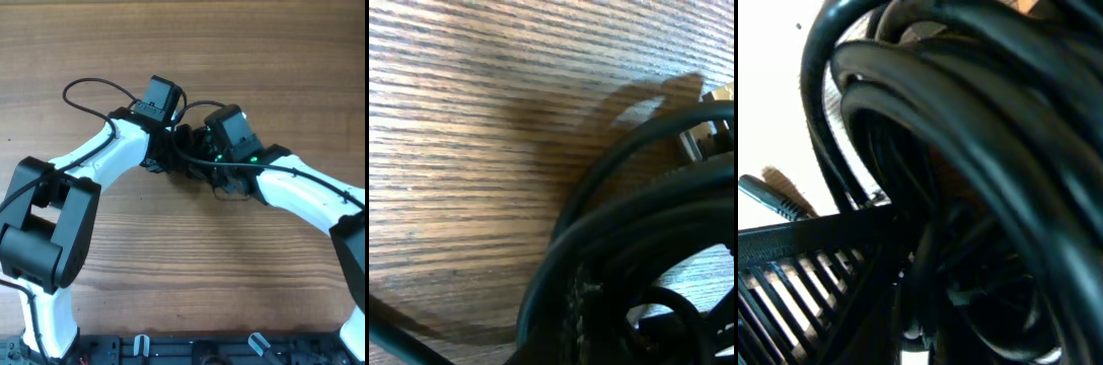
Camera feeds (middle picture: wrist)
Relative to the camera, the spot at column 423, row 200 sits at a depth of 83mm.
Along the camera's viewing axis, the spot at column 493, row 271 is 96mm out.
In this image, the depth of the spot at column 692, row 18 is roughly 92mm.
Weighing the spot at column 656, row 188 against the spot at column 618, row 100 for camera distance, the nearer is the spot at column 656, row 188.
From the viewpoint of this photo, the spot at column 603, row 279 is 86mm away.
The spot at column 520, row 73 lies at roughly 81mm from the camera.
The Euclidean distance from the spot at column 423, row 200 to the spot at column 603, row 279 measures 50mm.
